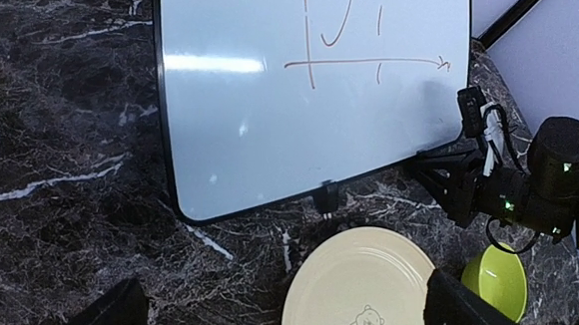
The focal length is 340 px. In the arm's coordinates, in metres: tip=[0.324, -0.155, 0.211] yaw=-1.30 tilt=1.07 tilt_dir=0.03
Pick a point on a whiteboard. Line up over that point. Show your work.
Whiteboard: pixel (311, 4)
Where the gripper would land: (188, 314)
Error right in the image ≈ 0.054 m
Error up in the image ≈ 0.235 m
Image right, in the arm's axes = (cos(yaw), sin(yaw)) = (cos(-1.30), sin(-1.30)) = (0.267, -0.964)
Image up, in the arm's axes = (-sin(yaw), cos(yaw)) = (0.964, 0.267)
Move = error right × image right + error up × image up = 0.054 × (0.267, -0.964) + 0.235 × (0.964, 0.267) = (0.241, 0.011) m
Goal = tip + move = (0.324, -0.155) + (0.241, 0.011) = (0.565, -0.144) m
Length of the move = √(0.241² + 0.011²) = 0.241 m
Lined up to begin with (within 0.02 m)? 0.241 ≥ 0.02, so no
